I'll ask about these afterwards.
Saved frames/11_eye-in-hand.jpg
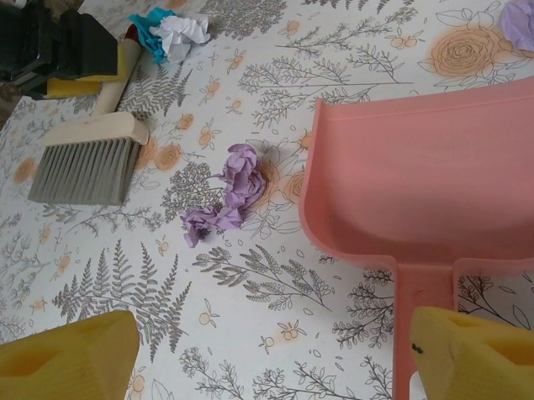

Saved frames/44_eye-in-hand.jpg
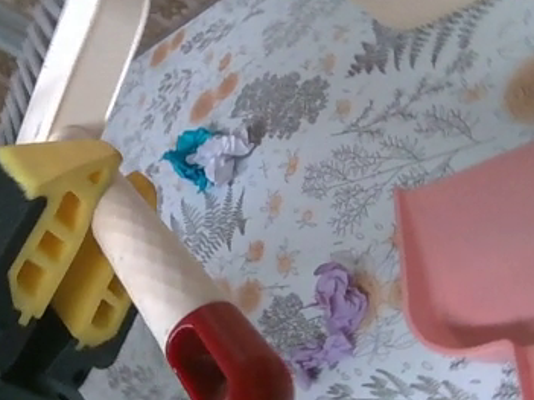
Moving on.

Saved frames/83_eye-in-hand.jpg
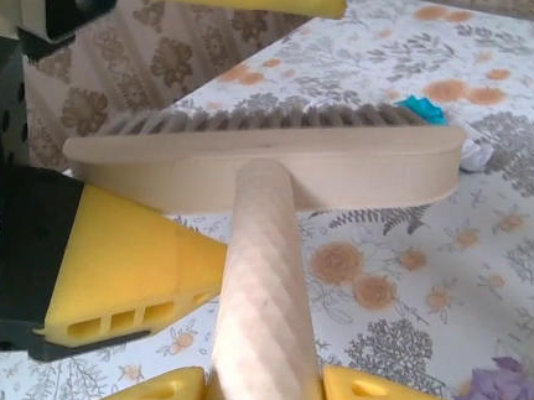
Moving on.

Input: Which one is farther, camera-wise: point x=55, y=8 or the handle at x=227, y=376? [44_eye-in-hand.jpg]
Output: point x=55, y=8
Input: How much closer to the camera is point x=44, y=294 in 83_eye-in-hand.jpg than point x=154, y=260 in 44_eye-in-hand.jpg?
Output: 2.8cm
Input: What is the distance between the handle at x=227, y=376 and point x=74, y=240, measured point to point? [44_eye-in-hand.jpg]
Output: around 7.6cm
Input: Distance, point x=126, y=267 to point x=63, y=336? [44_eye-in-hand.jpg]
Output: around 4.5cm
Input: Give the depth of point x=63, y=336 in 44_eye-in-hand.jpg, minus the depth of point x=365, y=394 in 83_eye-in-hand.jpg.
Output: 11.2cm
